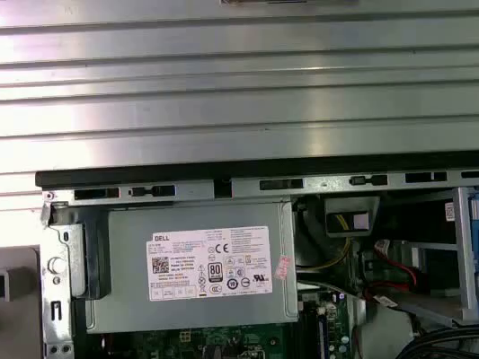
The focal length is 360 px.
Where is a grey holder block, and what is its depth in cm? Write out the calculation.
Pixel: (7, 284)
Edge pixels: (3, 269), (6, 301)
Size in pixels = √((6 - 3)² + (301 - 269)²) = 32 px
Real size ≈ 3.0 cm
Depth = focal length · real size / size in pixels = 360 · 3.0 / 32 = 33.8 cm
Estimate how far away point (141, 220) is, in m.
0.224
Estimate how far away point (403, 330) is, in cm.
38.6
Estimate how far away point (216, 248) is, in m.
0.224
